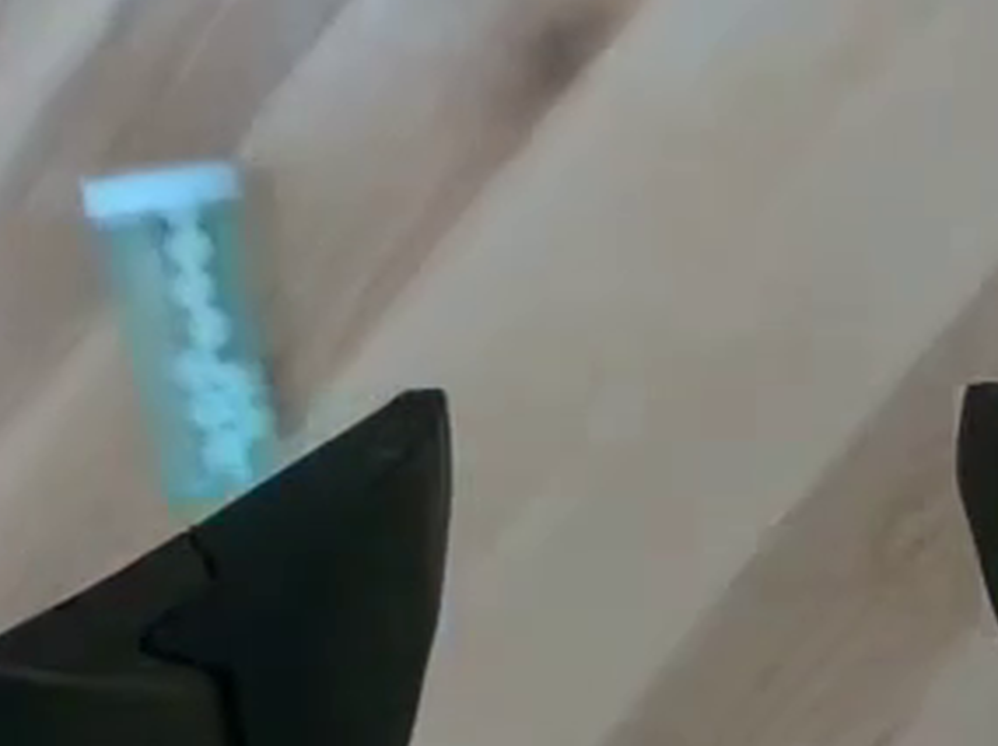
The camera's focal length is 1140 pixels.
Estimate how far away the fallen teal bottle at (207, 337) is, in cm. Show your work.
True size: about 2.3 cm
Endpoints: (128, 351), (259, 329)
Size in pixels = sqrt((259 - 128)^2 + (351 - 329)^2) = 133 px
Distance = focal length * true size / size in pixels = 1140 * 2.3 / 133 = 19.7 cm
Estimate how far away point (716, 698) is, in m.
0.23
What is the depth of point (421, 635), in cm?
9.4
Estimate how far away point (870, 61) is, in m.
0.22
